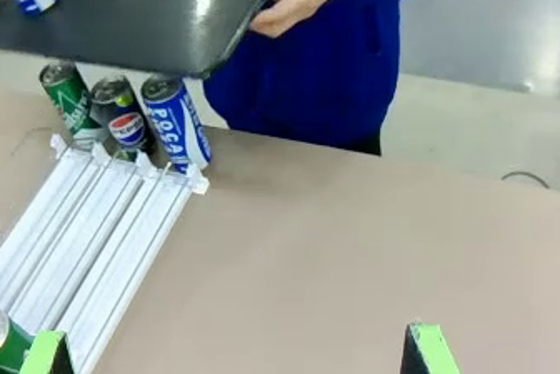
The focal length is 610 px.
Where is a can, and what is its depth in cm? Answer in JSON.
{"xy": [167, 97], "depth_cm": 67.0}
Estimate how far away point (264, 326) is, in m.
0.60
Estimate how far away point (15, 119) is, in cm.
91.2
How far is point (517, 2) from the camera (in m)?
2.17
